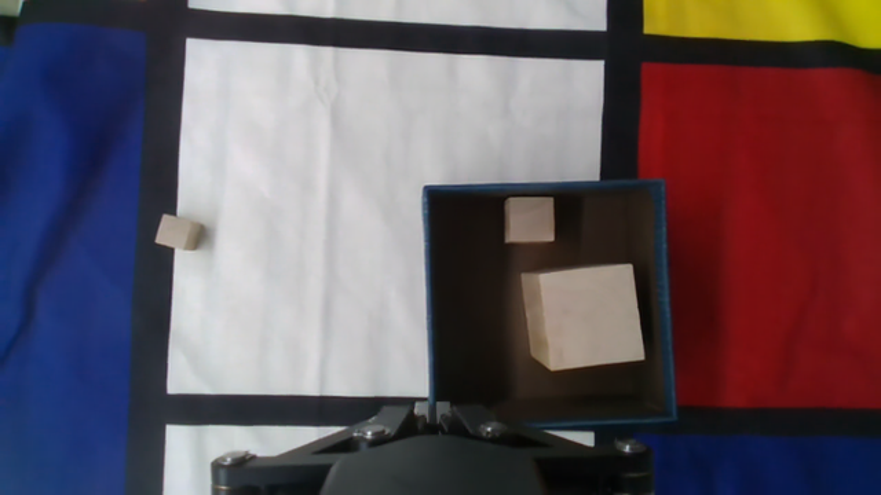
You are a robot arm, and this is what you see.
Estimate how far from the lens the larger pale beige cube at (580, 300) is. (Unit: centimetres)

Looks like 37.8 centimetres.

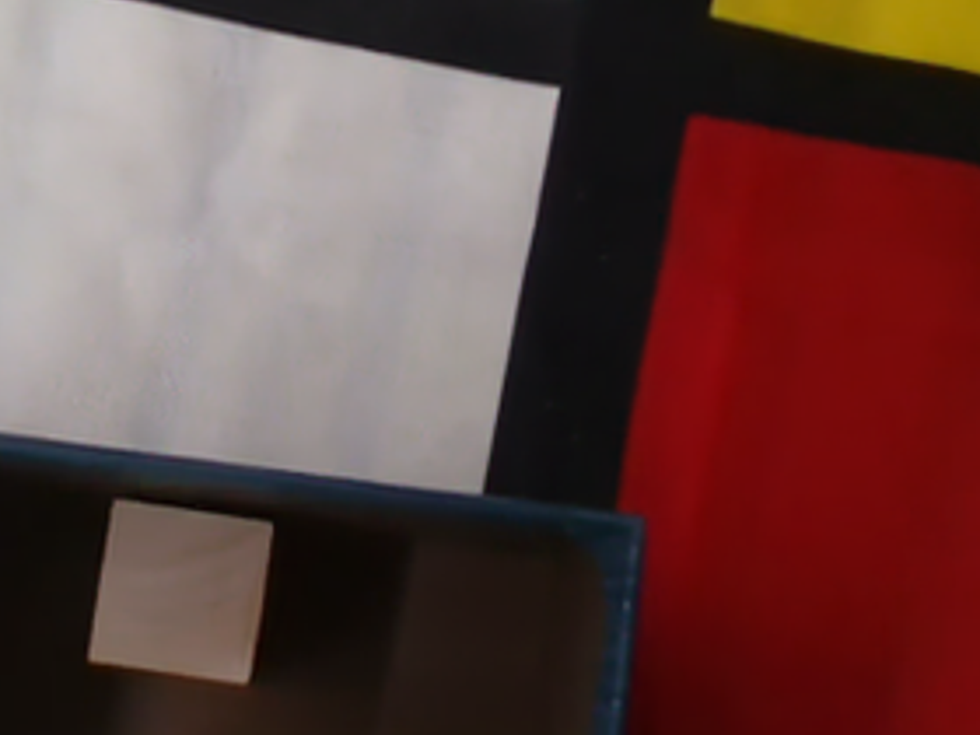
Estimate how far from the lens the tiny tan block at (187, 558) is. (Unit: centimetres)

Looks like 28.5 centimetres.

